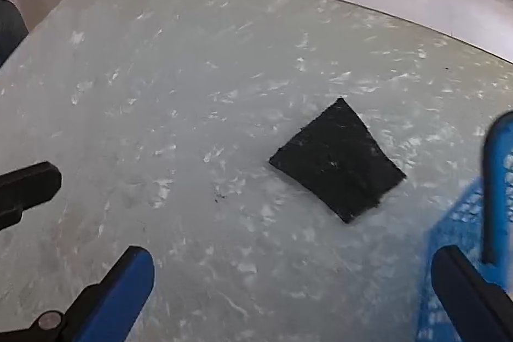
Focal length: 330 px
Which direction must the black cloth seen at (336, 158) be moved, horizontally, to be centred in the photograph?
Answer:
left
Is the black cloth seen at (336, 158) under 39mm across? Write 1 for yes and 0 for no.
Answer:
0
